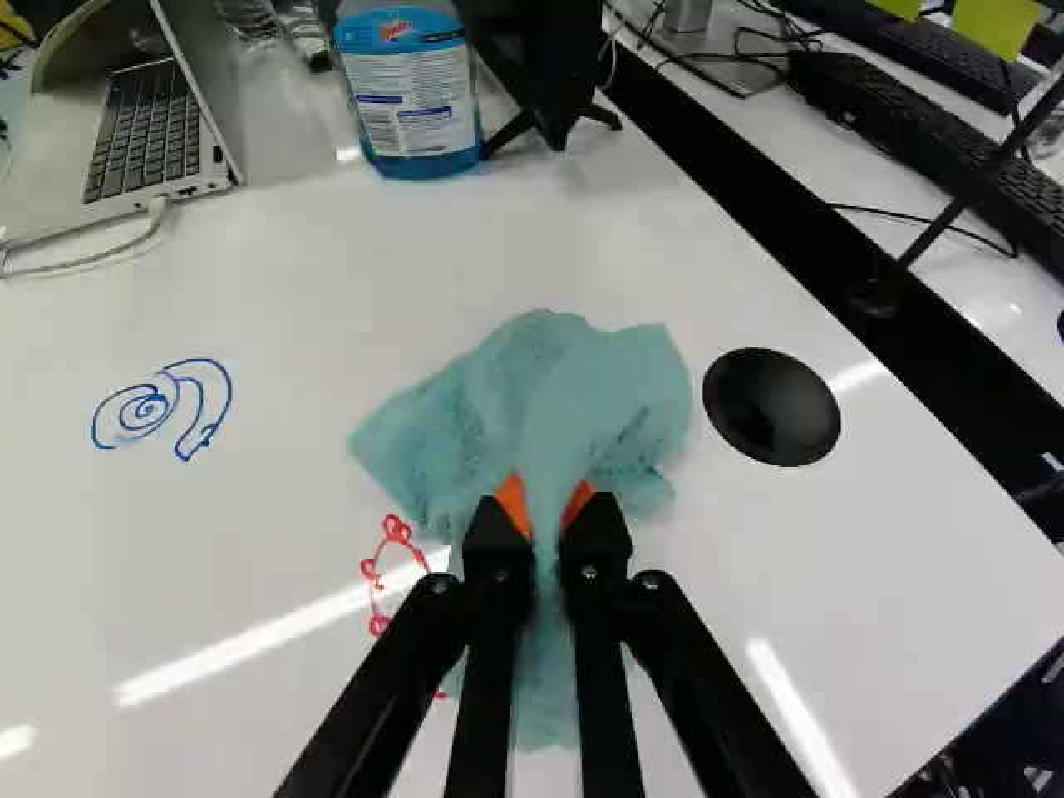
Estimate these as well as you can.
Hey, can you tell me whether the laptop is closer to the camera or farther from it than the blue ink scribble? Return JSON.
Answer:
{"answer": "farther"}
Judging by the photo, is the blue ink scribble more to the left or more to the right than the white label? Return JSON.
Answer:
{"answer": "left"}
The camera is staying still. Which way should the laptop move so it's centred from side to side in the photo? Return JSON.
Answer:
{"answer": "right"}
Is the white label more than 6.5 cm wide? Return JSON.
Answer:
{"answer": true}
